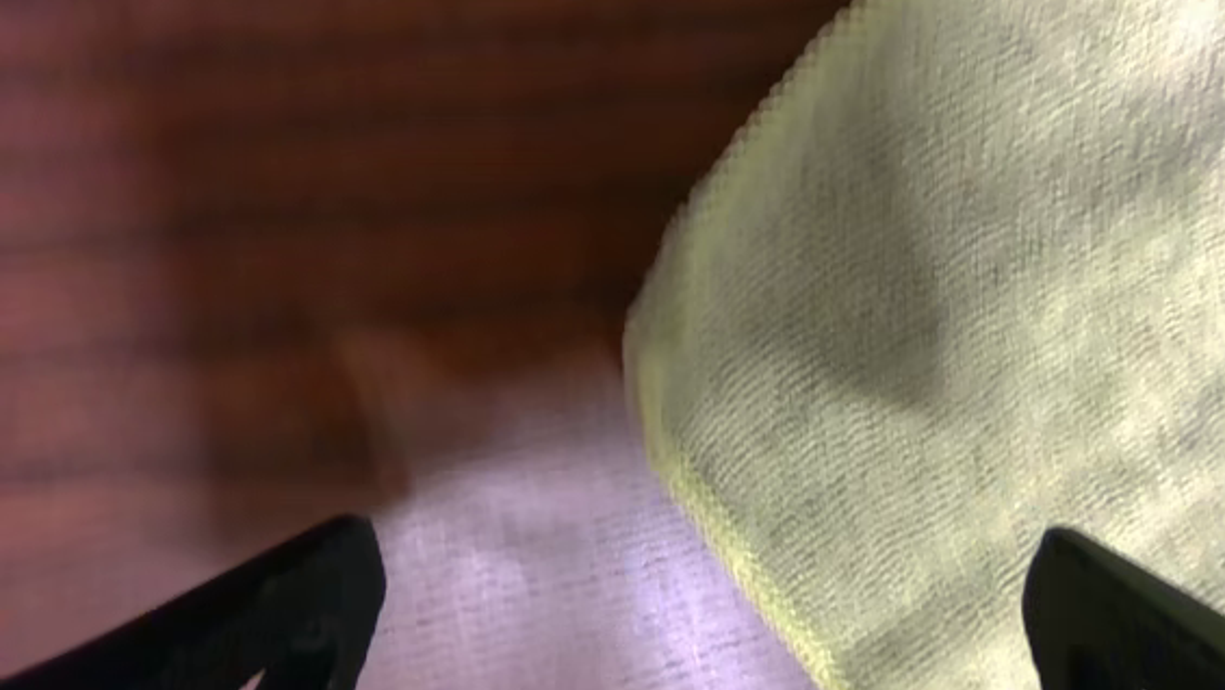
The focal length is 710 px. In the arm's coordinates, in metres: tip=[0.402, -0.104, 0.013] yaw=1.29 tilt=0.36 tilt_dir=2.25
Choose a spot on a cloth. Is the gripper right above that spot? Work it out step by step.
Cloth: at (1009, 320)
Where the gripper would land: (666, 493)
Offset right in the image ≈ 0.061 m
Offset up in the image ≈ 0.027 m
Image right, in the arm's axes = (cos(yaw), sin(yaw)) = (cos(1.29), sin(1.29)) = (0.277, 0.961)
Image up, in the arm's axes = (-sin(yaw), cos(yaw)) = (-0.961, 0.277)
Move = offset right * image right + offset up * image up = 0.061 * (0.277, 0.961) + 0.027 * (-0.961, 0.277) = (-0.009, 0.066) m
Goal = tip + move = (0.402, -0.104) + (-0.009, 0.066) = (0.393, -0.038) m
Distance to move = sqrt((-0.009)^2 + 0.066^2) = 0.067 m
Lined up (within 0.02 m)? 0.067 >= 0.02, so no
